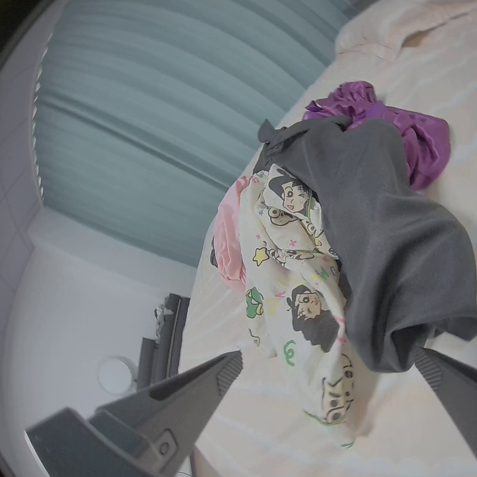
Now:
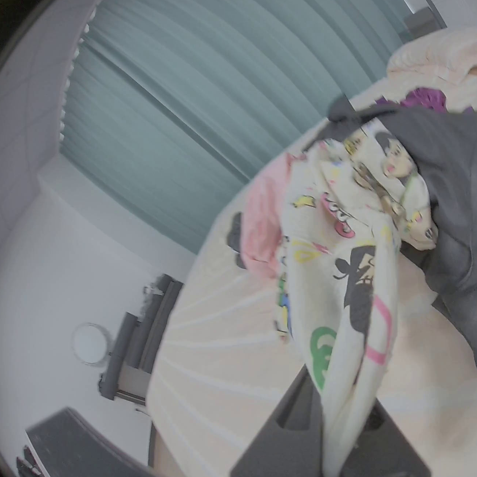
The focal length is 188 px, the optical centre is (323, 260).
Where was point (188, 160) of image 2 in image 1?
[171, 182]
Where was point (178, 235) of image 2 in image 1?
[178, 254]
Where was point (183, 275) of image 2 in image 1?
[188, 292]
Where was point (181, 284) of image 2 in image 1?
[188, 300]
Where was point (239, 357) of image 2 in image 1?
hidden
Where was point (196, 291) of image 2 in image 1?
[199, 307]
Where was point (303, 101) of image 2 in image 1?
[267, 105]
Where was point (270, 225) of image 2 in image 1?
[233, 250]
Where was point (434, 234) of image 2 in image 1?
[330, 252]
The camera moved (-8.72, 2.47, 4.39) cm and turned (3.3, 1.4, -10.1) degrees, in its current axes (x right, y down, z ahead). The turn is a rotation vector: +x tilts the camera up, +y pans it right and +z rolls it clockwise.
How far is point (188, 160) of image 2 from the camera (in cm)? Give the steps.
Match in image 1: (171, 182)
Lens distortion: too large to triangulate
Depth ≈ 135.1 cm
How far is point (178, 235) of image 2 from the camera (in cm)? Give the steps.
Match in image 1: (178, 254)
Lens distortion: too large to triangulate
Depth ≈ 216.3 cm
